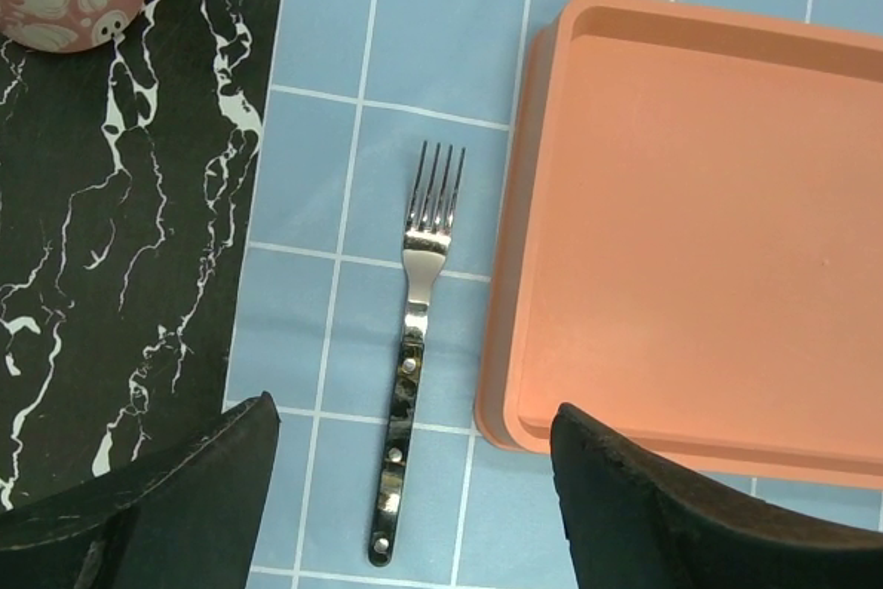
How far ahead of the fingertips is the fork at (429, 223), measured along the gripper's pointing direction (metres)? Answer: 0.160 m
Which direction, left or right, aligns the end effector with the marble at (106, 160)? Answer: left
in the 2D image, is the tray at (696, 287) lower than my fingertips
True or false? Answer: false
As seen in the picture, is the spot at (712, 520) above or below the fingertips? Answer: below
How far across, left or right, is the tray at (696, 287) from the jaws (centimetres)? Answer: 14.9 cm to the right
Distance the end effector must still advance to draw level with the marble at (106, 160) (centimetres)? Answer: 17.2 cm
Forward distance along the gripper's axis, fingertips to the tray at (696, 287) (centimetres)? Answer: 14.0 cm
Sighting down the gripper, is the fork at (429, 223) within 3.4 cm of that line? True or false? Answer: false
